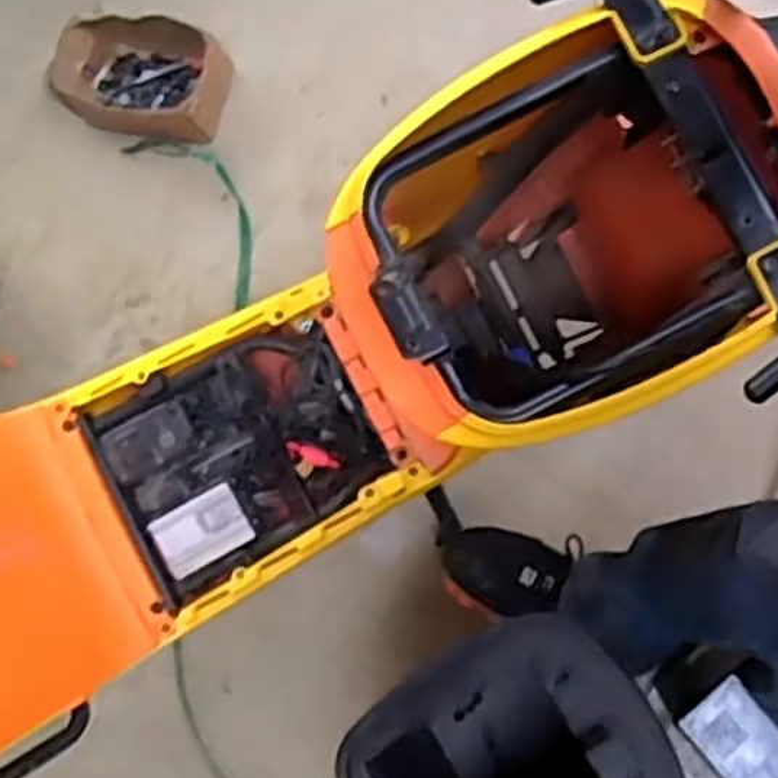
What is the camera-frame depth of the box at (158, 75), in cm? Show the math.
Opposite edges: (46, 75), (233, 75)
True size parallel to the image plane ≈ 25.7 cm
Size in pixels = 233 - 46 = 187 px
Focal length ≈ 980 px
Distance from the camera = focal length × true size / size in pixels = 980 × 25.7 / 187 = 134.7 cm
